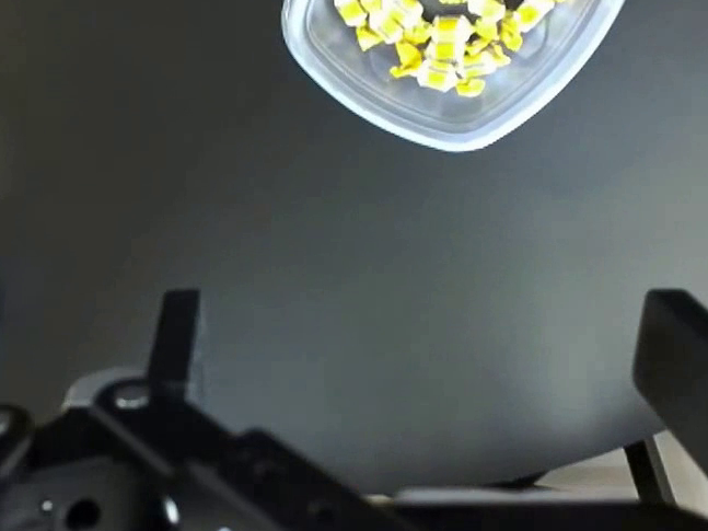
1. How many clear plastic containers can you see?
I can see one clear plastic container.
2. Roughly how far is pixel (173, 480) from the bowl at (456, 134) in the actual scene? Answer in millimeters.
It comes to 488 millimeters.
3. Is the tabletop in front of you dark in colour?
Yes, it's dark.
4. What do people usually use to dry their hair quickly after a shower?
A hair dryer.
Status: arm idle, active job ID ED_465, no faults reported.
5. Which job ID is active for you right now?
ED_465
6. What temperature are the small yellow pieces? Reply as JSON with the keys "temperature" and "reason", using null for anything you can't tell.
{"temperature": null, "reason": "I can't tell the temperature from a photo."}
